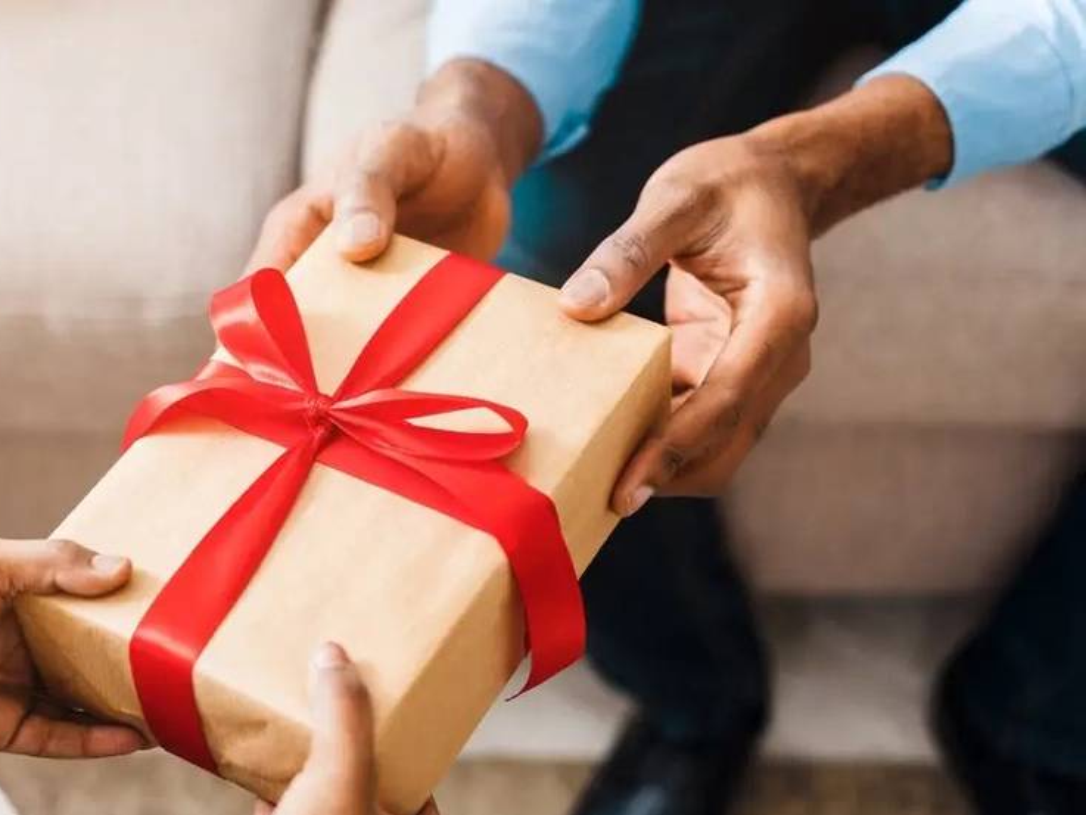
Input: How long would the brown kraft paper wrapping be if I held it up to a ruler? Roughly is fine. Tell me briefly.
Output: About 25 cm.
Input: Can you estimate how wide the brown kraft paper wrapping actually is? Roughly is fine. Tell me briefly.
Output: roughly 18 cm
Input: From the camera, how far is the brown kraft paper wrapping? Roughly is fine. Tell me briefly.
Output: About 73 cm.
